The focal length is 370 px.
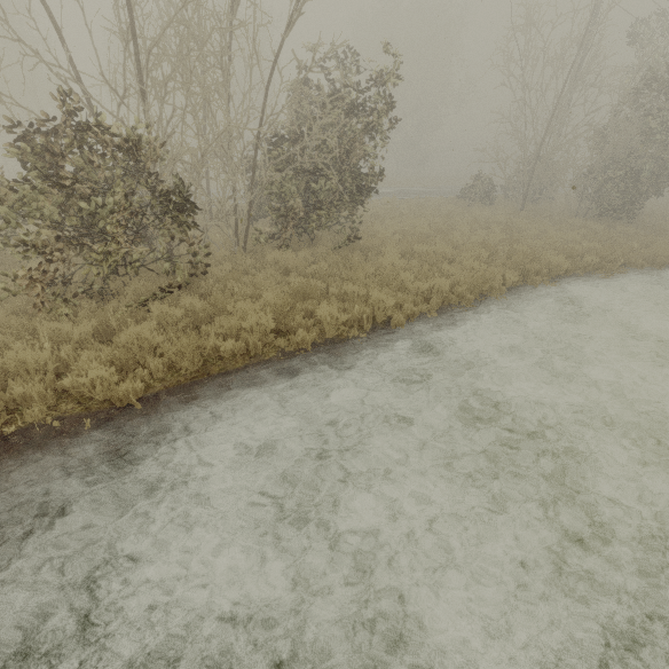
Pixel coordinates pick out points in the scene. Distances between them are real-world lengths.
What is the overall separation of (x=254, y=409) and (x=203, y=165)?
543 centimetres

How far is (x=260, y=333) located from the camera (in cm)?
639

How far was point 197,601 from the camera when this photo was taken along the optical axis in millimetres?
3181

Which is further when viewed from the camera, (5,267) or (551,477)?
(5,267)

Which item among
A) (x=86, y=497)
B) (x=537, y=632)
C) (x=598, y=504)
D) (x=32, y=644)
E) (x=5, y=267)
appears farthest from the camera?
(x=5, y=267)

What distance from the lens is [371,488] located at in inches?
169

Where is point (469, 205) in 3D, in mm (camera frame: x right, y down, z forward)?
(8433, -8070, 22829)

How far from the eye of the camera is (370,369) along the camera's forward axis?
20.6 feet

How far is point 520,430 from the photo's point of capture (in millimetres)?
5346

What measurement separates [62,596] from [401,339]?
5.84 meters

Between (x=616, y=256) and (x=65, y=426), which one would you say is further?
(x=616, y=256)

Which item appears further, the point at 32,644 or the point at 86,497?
the point at 86,497

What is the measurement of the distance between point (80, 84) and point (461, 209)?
1756 centimetres

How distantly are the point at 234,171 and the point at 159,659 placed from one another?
9377mm

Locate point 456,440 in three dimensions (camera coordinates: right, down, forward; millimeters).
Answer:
(1682, 1457, 5045)

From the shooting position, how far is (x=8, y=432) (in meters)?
4.51

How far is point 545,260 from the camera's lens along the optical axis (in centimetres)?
1090

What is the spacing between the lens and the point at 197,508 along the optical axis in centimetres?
390

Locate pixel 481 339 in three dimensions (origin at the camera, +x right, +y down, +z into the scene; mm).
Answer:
(3018, 103, 7488)

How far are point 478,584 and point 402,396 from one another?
105 inches

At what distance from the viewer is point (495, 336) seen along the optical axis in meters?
7.65

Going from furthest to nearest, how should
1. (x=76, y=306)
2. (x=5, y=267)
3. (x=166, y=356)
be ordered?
(x=5, y=267) > (x=76, y=306) > (x=166, y=356)

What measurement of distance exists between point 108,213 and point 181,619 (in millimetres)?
5999
